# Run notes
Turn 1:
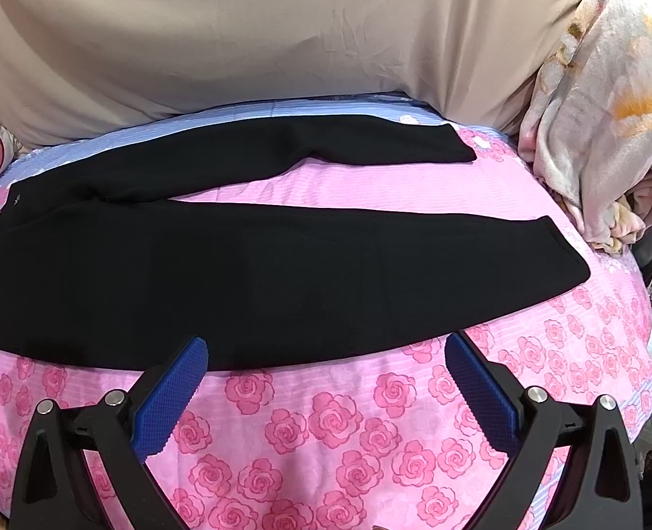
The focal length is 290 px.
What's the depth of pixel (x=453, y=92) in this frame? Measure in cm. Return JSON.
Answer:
{"answer_cm": 45.3}
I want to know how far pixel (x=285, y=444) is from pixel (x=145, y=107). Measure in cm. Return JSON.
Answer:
{"answer_cm": 59.4}
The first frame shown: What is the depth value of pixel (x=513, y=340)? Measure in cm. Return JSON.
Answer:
{"answer_cm": 23.4}
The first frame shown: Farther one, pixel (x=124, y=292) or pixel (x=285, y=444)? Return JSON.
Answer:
{"answer": "pixel (x=124, y=292)"}
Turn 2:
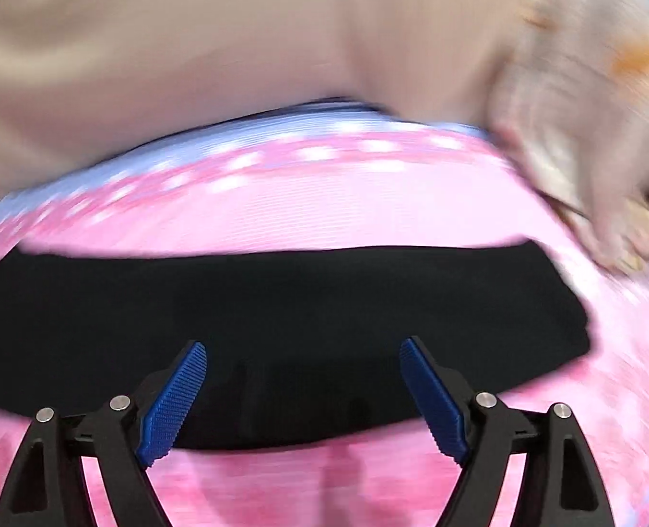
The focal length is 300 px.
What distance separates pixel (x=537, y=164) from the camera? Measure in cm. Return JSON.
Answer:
{"answer_cm": 29.8}
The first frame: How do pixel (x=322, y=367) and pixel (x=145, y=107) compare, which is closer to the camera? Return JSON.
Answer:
{"answer": "pixel (x=322, y=367)"}
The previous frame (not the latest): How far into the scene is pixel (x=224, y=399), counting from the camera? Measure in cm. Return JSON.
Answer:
{"answer_cm": 19.1}
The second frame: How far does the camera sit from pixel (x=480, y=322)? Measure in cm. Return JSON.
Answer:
{"answer_cm": 18.8}
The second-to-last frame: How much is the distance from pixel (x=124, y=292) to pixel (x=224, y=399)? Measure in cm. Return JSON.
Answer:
{"answer_cm": 14.7}
